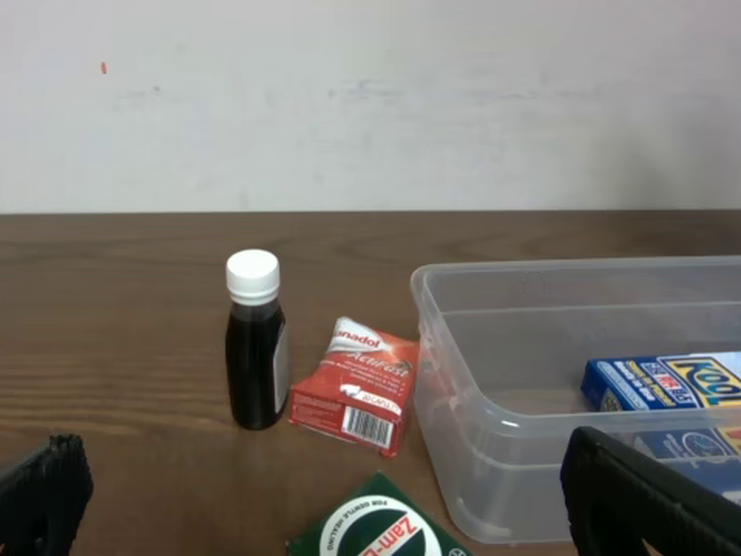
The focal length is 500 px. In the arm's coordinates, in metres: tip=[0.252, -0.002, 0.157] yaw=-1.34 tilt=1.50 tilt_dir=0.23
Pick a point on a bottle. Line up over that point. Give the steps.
Bottle: pixel (257, 323)
Going straight down, the gripper lands: below the picture
Gap right in the picture ≈ -0.028 m
Gap up in the picture ≈ 0.167 m
Picture right, in the arm's axes = (cos(yaw), sin(yaw)) = (cos(-1.34), sin(-1.34)) = (0.229, -0.973)
Picture up, in the arm's axes = (-sin(yaw), cos(yaw)) = (0.973, 0.229)
Move = gap right × picture right + gap up × picture up = -0.028 × (0.229, -0.973) + 0.167 × (0.973, 0.229) = (0.156, 0.065) m
Target = tip + move = (0.252, -0.002) + (0.156, 0.065) = (0.408, 0.063) m
Length of the move = √(0.156² + 0.065²) = 0.169 m
Lined up before the move (within 0.02 m)? 0.169 ≥ 0.02, so no
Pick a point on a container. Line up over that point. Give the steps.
Container: pixel (521, 318)
Going straight down, the gripper lands: below the picture
Gap right in the picture ≈ 0.136 m
Gap up in the picture ≈ 0.196 m
Picture right, in the arm's axes = (cos(yaw), sin(yaw)) = (cos(-1.34), sin(-1.34)) = (0.229, -0.973)
Picture up, in the arm's axes = (-sin(yaw), cos(yaw)) = (0.973, 0.229)
Move = gap right × picture right + gap up × picture up = 0.136 × (0.229, -0.973) + 0.196 × (0.973, 0.229) = (0.222, -0.087) m
Target = tip + move = (0.252, -0.002) + (0.222, -0.087) = (0.474, -0.089) m
Length of the move = √(0.222² + (-0.087)²) = 0.238 m
Lined up before the move (within 0.02 m)? 0.238 ≥ 0.02, so no
